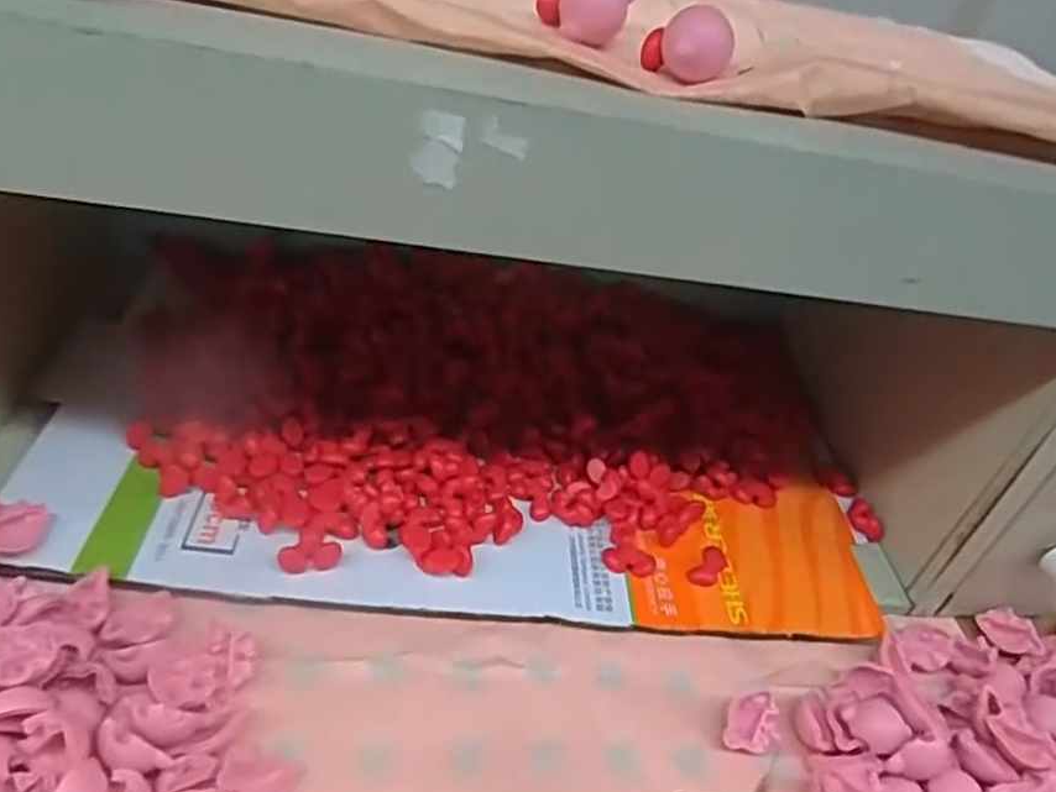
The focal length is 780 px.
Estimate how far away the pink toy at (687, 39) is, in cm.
31.4
